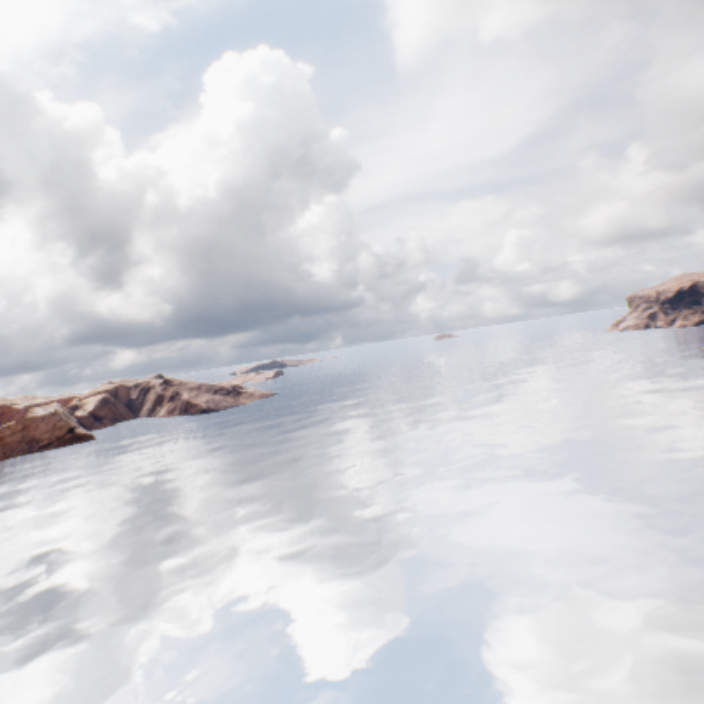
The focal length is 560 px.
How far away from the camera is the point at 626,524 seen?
116 ft

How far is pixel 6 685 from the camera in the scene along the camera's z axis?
25.3 meters

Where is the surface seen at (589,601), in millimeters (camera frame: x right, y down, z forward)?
(10548, 11317, 27066)

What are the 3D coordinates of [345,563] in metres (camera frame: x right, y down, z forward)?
(-0.64, 12.82, 34.52)

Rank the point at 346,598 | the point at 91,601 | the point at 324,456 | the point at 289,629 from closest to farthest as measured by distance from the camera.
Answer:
1. the point at 289,629
2. the point at 346,598
3. the point at 91,601
4. the point at 324,456

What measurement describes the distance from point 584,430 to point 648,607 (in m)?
36.1

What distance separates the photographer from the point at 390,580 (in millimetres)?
31483

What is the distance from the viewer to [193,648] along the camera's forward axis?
2673 cm

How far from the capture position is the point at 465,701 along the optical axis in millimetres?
21162

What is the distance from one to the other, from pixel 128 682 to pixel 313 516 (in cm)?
2086

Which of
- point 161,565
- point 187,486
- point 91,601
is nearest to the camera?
point 91,601

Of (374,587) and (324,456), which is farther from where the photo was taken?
(324,456)

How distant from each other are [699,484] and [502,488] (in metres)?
12.6

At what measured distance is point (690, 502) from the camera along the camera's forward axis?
3751cm

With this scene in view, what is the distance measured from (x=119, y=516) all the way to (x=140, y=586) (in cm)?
1893

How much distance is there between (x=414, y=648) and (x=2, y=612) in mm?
26051

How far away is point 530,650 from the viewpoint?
23.8m

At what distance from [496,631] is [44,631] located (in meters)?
24.0

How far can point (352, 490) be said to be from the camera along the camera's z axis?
5006 cm

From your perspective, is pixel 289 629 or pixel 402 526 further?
pixel 402 526

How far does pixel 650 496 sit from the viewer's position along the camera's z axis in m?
39.2

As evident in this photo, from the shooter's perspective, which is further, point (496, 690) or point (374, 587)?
point (374, 587)

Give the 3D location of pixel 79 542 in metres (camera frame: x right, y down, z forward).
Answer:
(-22.89, 15.95, 45.16)
